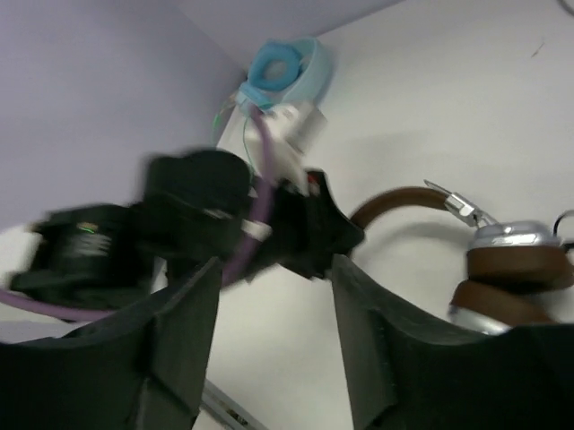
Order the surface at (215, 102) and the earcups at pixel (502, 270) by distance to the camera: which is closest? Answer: the earcups at pixel (502, 270)
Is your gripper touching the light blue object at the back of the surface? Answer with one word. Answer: No
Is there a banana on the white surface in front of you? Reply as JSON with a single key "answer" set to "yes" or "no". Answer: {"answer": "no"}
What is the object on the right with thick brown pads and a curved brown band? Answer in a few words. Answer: a pair of headphones
